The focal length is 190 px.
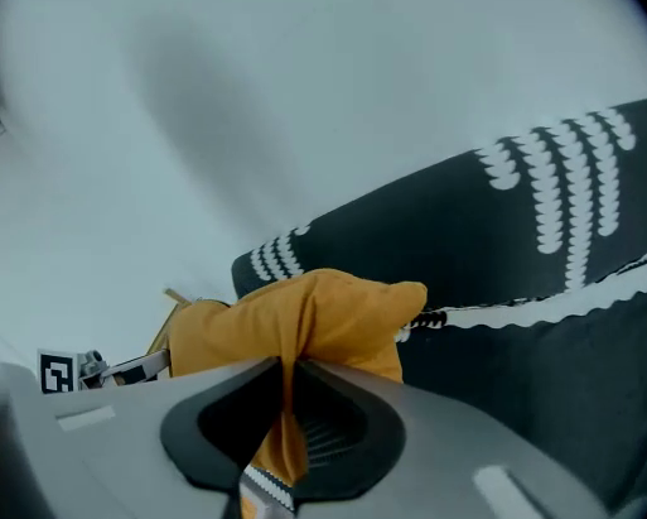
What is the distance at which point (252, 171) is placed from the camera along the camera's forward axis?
40.0cm

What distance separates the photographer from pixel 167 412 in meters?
0.038

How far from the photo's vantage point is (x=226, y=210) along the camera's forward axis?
0.507 m

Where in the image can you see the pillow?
(305, 312)

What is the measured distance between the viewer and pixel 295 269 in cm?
51.3

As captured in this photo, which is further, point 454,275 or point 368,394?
point 454,275

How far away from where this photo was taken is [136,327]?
0.763 metres

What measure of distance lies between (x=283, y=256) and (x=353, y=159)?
0.302 metres

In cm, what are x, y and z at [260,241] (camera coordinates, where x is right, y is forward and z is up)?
(-19.5, 57.3, 5.7)

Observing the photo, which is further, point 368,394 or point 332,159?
point 332,159

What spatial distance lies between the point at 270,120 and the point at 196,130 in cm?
19.5

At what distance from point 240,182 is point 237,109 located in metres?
0.172

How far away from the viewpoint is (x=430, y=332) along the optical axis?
387 mm

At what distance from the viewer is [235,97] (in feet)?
0.928

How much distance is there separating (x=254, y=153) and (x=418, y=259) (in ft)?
1.319

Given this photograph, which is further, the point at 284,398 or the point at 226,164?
the point at 226,164

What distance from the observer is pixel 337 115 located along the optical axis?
0.950 feet

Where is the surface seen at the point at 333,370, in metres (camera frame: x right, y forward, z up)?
(0.006, 0.084, -0.053)
